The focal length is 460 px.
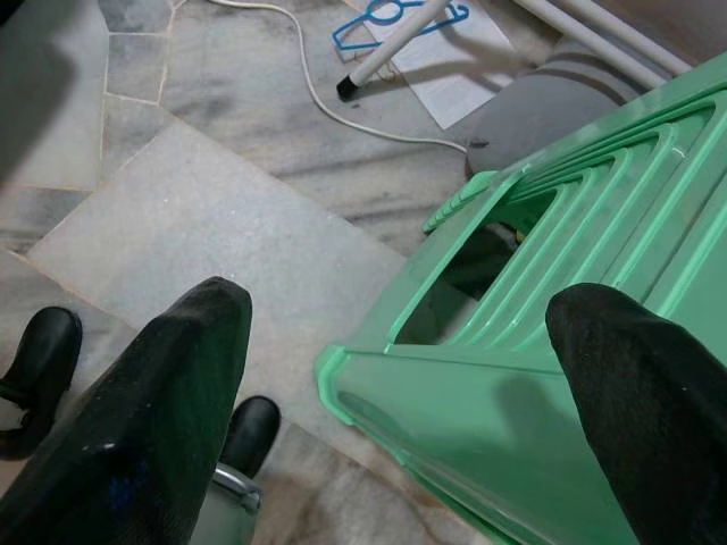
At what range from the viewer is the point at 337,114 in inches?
28.71

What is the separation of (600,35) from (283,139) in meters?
0.453

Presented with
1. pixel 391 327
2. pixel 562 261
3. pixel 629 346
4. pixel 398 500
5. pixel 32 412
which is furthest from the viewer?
pixel 398 500

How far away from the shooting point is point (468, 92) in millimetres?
766

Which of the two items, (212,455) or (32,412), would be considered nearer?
(212,455)

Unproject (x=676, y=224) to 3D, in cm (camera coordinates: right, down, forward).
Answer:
(13.7, -2.1, 20.5)

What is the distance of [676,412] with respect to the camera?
0.209 ft

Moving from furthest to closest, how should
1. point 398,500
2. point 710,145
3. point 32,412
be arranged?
point 398,500 → point 32,412 → point 710,145

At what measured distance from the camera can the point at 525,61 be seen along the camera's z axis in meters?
0.783

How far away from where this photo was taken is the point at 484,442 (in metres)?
0.199

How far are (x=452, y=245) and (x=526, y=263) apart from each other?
0.431 feet

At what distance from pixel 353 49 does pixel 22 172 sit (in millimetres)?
520

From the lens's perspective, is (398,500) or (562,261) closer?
(562,261)

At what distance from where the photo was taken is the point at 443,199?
0.735 metres

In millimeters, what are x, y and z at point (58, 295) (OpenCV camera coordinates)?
(-419, 34, 635)

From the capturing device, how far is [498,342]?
0.769ft

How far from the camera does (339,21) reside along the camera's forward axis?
0.751 meters

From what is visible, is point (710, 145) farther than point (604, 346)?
Yes

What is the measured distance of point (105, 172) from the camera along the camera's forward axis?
26.22 inches

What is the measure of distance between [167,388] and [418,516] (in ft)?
2.277

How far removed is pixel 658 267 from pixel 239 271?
0.567 meters

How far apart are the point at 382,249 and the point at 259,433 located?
31.5cm

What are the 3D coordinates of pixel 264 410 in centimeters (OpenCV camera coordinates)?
(-13.8, 19.2, 63.9)
